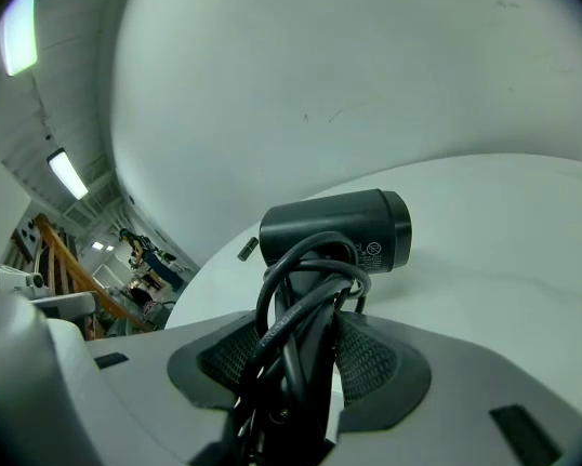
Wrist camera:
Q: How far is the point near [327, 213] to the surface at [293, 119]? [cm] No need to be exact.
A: 42cm
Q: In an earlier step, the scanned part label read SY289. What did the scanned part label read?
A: SY289
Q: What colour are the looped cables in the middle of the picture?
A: The cables are black.
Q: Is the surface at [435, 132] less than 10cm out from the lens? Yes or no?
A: no
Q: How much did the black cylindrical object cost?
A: Can't tell from the photo.
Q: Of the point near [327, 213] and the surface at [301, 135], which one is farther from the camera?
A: the surface at [301, 135]
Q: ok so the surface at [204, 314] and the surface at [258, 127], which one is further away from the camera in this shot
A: the surface at [258, 127]
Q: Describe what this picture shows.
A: A wide-angle view over a gripper with pale fingers and black pads shows a black cylindrical object and looped black cables in front of a white surface, with a large room with ceiling lights off to the left.
